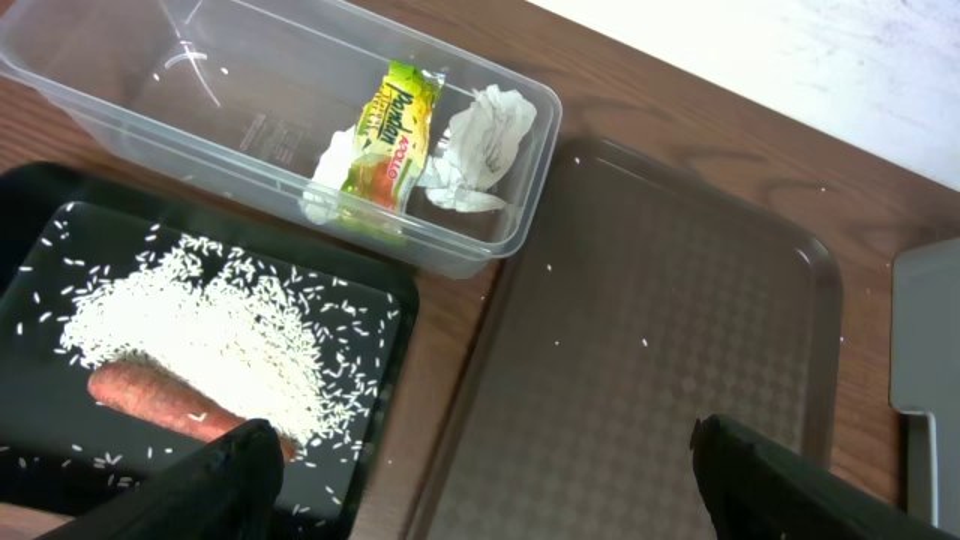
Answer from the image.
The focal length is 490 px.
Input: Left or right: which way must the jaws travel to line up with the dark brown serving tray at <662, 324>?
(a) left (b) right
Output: (b)
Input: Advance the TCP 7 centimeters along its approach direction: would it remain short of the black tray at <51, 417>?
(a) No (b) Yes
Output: (b)
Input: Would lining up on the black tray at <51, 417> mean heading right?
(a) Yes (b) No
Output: (b)
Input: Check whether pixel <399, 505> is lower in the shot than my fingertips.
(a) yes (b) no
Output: (a)
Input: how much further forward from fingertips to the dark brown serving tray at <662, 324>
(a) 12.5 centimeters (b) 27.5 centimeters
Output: (b)
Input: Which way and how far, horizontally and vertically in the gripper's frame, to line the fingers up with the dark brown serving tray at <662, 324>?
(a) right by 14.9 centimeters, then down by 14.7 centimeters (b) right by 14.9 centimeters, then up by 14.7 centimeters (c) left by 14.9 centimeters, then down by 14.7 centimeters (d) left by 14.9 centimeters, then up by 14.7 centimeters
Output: (a)
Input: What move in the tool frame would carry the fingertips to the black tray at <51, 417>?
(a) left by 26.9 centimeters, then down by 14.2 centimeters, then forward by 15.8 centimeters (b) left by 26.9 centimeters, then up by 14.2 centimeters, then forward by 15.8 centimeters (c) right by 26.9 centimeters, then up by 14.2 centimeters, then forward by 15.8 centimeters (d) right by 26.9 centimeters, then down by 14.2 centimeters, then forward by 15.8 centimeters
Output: (a)
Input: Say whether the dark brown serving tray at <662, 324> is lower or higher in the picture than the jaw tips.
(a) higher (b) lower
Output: (a)
